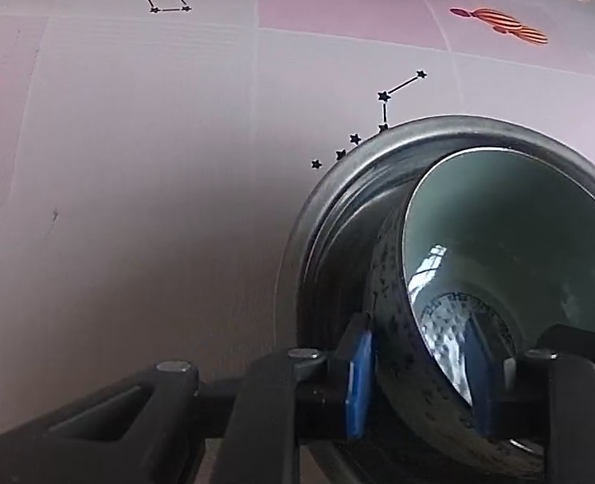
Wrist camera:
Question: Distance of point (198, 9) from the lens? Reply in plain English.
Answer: Depth: 0.270 meters.

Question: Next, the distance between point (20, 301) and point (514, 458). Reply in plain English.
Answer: 0.177 meters

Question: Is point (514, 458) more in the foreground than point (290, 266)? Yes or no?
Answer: yes

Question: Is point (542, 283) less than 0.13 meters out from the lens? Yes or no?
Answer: no

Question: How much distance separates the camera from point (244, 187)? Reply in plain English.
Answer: The camera is 0.242 meters from point (244, 187).

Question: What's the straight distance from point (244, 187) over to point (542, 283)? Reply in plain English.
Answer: Roughly 0.122 meters.

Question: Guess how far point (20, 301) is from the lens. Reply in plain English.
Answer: 0.208 meters.

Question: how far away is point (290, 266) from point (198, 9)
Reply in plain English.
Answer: It comes to 0.156 meters.

